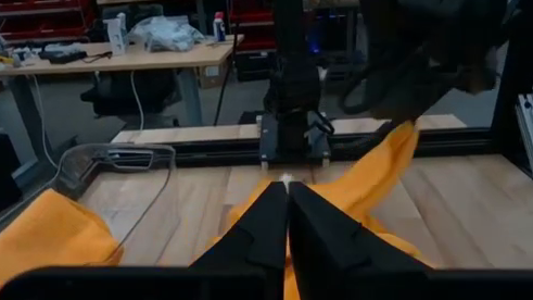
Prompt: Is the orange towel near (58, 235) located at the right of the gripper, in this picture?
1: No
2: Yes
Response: 1

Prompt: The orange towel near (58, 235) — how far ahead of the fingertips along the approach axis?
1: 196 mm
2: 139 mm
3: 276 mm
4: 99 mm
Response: 1

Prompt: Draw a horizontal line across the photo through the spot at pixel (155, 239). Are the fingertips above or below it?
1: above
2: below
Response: 1

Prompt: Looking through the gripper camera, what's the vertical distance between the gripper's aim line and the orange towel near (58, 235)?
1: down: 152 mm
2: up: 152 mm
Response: 1

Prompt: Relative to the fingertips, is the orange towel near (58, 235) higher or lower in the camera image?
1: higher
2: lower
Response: 2

